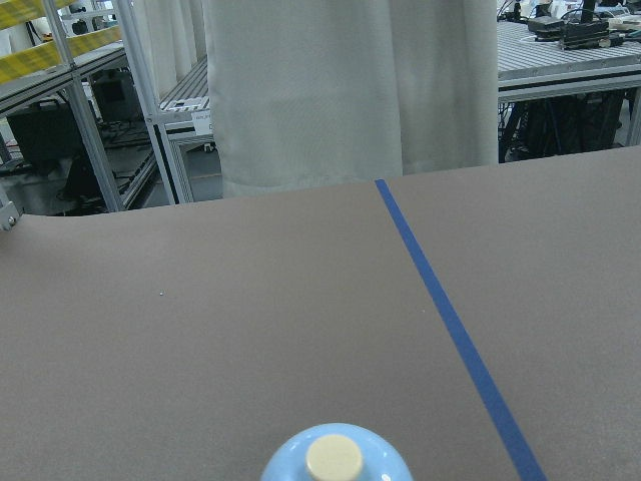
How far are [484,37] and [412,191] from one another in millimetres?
599

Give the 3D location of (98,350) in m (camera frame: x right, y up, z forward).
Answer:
(-0.146, -0.071, 0.306)

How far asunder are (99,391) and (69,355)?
0.160ft

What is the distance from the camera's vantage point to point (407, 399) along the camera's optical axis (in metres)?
0.242

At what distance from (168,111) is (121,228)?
64.1 cm

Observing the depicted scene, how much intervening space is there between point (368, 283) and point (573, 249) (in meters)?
0.155

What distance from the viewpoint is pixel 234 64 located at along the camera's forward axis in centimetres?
94.9

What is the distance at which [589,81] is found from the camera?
104.1 centimetres

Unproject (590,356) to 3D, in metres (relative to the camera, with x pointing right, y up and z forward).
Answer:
(0.147, -0.062, 0.252)

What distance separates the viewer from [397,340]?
0.923 ft

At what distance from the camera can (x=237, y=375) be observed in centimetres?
27.2

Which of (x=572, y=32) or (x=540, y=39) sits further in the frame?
(x=540, y=39)

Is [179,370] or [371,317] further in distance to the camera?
[371,317]

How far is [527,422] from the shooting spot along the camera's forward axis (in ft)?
0.725

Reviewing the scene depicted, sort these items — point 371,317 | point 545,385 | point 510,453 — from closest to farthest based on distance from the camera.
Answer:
point 510,453 → point 545,385 → point 371,317

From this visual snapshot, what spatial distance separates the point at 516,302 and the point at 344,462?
0.185 meters

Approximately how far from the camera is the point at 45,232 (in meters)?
0.476

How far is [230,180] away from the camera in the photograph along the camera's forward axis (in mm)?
1078

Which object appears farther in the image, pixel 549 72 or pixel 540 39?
pixel 540 39

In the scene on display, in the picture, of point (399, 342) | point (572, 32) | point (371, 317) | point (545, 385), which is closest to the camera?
point (545, 385)

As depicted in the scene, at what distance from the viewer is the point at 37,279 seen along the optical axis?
0.398 m

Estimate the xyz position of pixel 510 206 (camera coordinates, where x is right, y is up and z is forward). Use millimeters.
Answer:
(168, 31, 411)

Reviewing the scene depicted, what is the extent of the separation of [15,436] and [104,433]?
51 millimetres
